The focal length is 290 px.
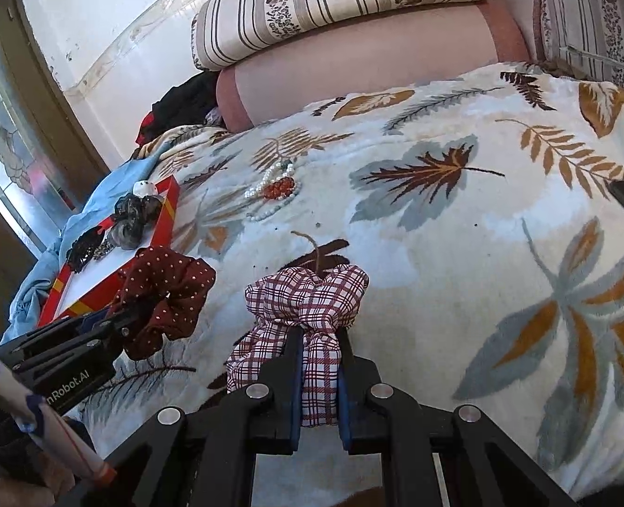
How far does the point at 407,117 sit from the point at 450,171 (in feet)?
0.54

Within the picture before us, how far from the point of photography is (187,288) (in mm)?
170

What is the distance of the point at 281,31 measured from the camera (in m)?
0.49

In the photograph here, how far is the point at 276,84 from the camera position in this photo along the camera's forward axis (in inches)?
23.48

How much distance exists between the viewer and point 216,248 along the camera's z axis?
0.28m

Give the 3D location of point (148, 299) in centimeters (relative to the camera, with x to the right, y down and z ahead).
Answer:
(-10.2, 2.8, 15.7)

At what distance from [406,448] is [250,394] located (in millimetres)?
43

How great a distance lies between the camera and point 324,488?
10.0 cm

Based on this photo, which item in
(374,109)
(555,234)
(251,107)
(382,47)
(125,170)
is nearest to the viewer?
(555,234)

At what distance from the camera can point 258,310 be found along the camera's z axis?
12.1 centimetres

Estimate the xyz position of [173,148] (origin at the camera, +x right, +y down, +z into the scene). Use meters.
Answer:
(-0.375, -0.288, 0.681)

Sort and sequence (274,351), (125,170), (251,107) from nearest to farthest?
1. (274,351)
2. (251,107)
3. (125,170)

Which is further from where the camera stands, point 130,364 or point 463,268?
point 130,364

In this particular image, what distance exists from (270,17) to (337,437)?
2.332 feet

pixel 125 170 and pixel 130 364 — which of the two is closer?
pixel 130 364

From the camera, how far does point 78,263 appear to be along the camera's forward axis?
1.236 ft

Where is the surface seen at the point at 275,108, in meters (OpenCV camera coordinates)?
(-0.088, -0.353, 0.631)

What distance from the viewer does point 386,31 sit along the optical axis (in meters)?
0.47

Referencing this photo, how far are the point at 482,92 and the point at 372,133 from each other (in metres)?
0.21

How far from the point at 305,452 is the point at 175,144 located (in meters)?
0.85

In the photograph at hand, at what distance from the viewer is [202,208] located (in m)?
0.36

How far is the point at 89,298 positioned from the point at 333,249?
289 millimetres
